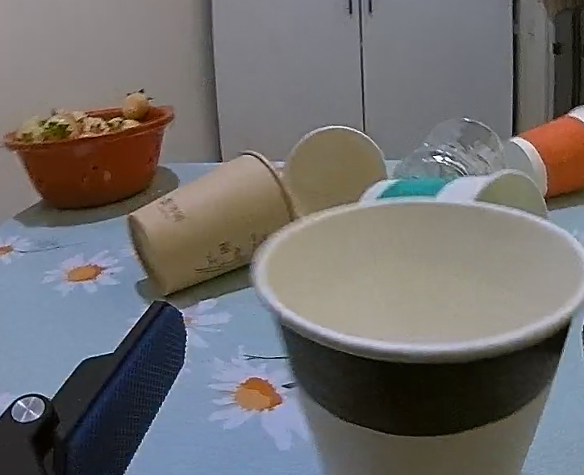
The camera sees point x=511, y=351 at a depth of 8 centimetres.
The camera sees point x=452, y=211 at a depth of 13 centimetres.
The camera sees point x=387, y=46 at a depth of 148 centimetres.
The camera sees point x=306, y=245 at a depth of 12 centimetres.
